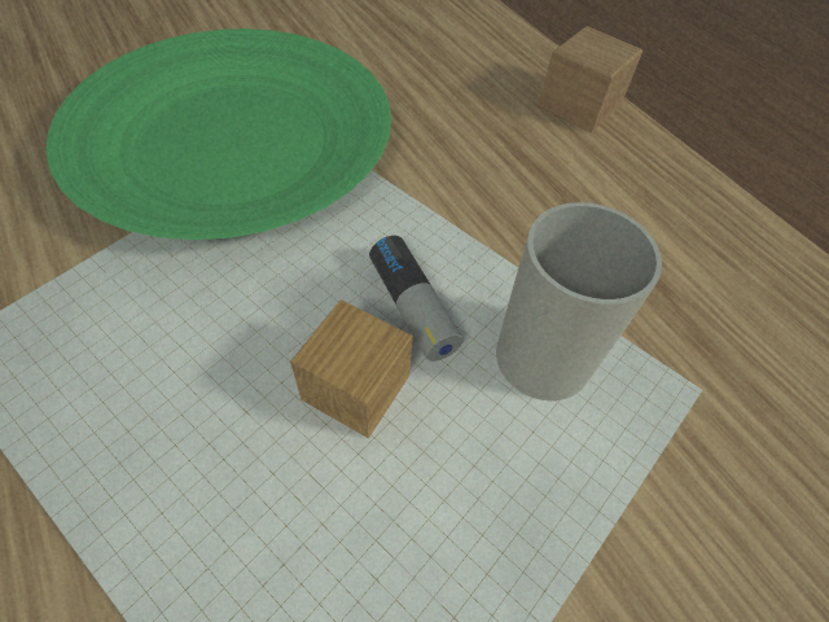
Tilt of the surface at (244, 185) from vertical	90°
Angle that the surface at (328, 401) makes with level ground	90°
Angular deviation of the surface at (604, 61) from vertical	90°
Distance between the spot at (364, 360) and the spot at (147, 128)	246 mm
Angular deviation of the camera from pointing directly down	35°
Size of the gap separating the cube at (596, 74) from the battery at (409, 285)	175 mm
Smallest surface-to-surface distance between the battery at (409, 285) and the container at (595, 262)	18 mm
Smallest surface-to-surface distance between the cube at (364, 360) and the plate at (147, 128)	68 mm
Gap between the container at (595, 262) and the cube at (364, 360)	44 mm
